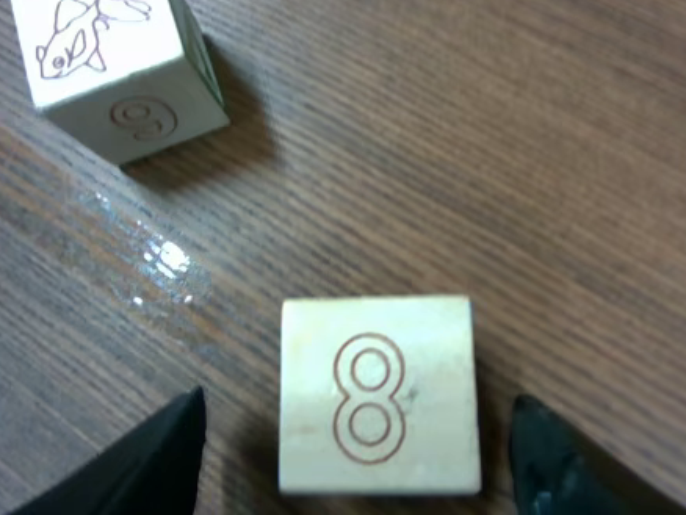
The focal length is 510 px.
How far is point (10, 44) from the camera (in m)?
0.133
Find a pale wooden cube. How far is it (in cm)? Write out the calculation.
Position in the image: (378, 435)
Endpoints: (281, 395), (475, 395)
Size in the image = 475 - 281 = 194 px
Physical size ~ 3.0 cm
Distance from the camera = focal length * physical size / size in the image = 510 * 3.0 / 194 = 7.9 cm
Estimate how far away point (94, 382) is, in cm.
11.0
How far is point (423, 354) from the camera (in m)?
0.078
